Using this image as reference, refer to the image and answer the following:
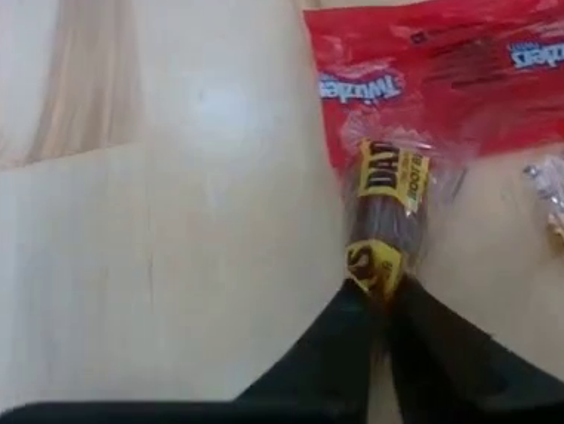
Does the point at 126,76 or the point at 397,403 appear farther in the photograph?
the point at 126,76

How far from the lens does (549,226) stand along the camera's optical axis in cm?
11.3

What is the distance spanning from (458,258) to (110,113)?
0.341ft

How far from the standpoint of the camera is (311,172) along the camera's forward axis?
128 mm

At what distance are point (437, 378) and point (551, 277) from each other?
0.059 metres

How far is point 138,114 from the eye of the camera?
0.143 m

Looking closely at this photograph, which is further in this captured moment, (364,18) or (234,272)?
(364,18)

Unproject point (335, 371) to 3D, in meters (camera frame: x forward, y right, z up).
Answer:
(0.064, 0.007, -0.021)

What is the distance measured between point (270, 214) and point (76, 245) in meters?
0.050

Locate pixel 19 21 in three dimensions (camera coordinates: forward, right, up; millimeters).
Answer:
(163, -81, 60)

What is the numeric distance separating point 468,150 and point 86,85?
0.365ft

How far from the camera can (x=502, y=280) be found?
0.110 m

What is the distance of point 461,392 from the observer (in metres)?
0.059

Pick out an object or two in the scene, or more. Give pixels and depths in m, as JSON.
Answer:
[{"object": "red packet", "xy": [523, 64], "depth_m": 0.128}, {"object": "small brown-and-yellow wrapped candy", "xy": [381, 218], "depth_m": 0.104}]

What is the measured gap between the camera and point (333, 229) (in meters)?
0.121

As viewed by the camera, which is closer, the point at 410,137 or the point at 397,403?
the point at 397,403

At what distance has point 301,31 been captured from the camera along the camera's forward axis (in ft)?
0.484

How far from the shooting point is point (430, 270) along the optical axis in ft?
0.372
